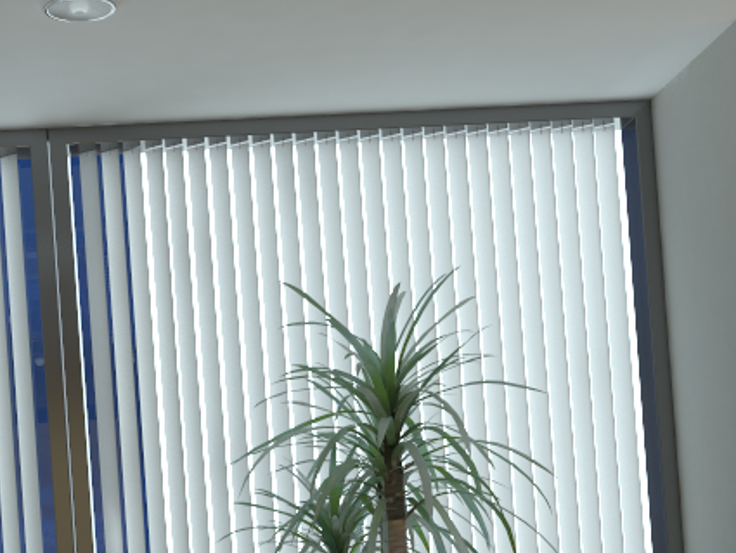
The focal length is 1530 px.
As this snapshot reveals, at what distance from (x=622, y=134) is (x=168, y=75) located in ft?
6.14

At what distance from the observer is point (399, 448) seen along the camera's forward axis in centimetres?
468

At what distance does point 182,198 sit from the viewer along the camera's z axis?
18.8ft

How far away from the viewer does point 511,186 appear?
5.90 m

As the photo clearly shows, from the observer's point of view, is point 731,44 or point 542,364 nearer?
point 731,44

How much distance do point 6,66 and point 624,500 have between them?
2.73 m

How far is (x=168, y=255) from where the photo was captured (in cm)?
568

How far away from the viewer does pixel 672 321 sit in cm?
574

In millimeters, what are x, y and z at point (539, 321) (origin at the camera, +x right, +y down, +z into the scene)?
(643, 174, 5833)

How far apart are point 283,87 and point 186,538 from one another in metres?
1.63

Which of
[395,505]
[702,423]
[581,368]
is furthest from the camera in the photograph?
[581,368]

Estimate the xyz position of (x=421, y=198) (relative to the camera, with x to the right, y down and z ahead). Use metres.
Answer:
(0.20, -0.28, 5.86)

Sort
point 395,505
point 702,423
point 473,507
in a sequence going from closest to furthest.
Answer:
point 395,505 → point 473,507 → point 702,423

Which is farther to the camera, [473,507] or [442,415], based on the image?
[442,415]

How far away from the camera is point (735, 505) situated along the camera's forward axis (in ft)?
16.9

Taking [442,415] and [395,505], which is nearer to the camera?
[395,505]

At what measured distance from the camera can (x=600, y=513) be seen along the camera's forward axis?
5.73m

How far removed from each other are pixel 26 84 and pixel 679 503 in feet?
9.09

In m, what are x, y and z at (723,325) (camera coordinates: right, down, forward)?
(1.19, 0.17, 5.25)

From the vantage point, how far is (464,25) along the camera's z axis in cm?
493

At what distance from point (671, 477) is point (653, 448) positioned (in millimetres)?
142

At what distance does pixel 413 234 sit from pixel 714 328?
3.90 ft

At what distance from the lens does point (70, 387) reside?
215 inches
